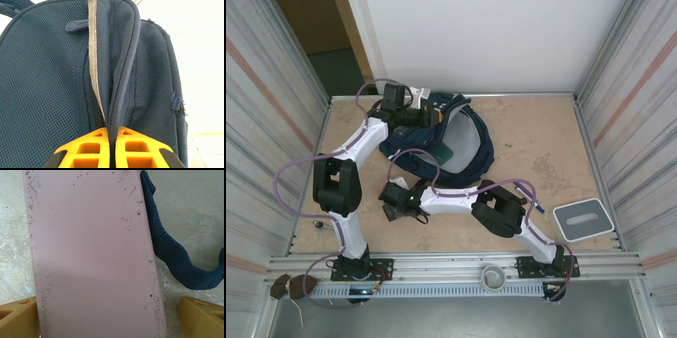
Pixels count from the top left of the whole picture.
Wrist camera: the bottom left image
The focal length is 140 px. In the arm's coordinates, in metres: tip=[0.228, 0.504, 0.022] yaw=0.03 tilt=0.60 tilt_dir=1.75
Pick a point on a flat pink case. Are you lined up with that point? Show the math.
Flat pink case: at (92, 257)
Going straight down, the gripper lands at: (112, 302)
Gap right in the picture ≈ -0.007 m
Gap up in the picture ≈ 0.028 m
Picture right, in the arm's axes = (cos(yaw), sin(yaw)) = (cos(0.03), sin(0.03)) = (1.000, 0.030)
Picture up, in the arm's axes = (-sin(yaw), cos(yaw)) = (-0.030, 1.000)
Move = gap right × picture right + gap up × picture up = -0.007 × (1.000, 0.030) + 0.028 × (-0.030, 1.000) = (-0.008, 0.028) m
Goal = tip + move = (0.228, 0.504) + (-0.008, 0.028) = (0.220, 0.532) m
Distance to move = √((-0.008)² + 0.028²) = 0.029 m
Lined up (within 0.02 m)? 0.029 ≥ 0.02, so no
